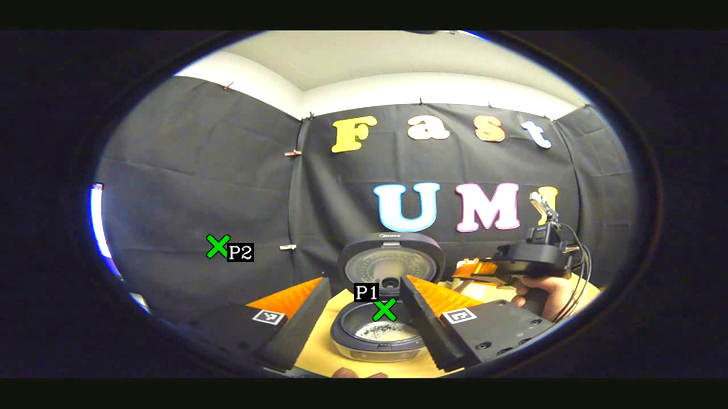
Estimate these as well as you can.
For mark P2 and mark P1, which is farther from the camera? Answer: Mark P2
